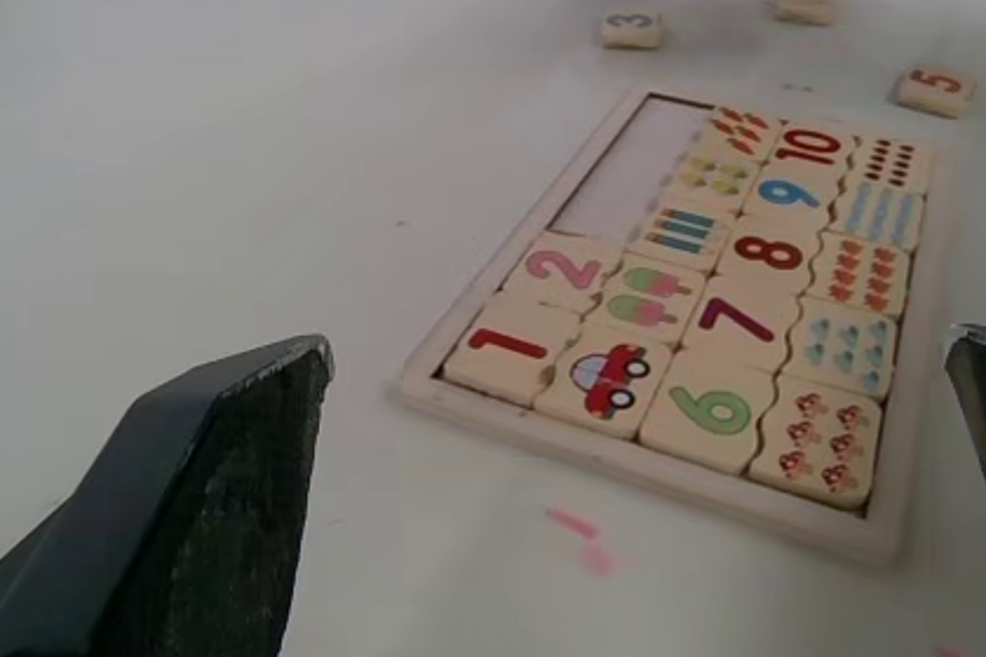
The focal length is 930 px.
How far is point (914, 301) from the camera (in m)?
0.278
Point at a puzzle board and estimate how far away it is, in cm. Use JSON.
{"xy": [703, 324], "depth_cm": 26.1}
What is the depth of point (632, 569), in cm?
20.2
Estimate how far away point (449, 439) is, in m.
0.229
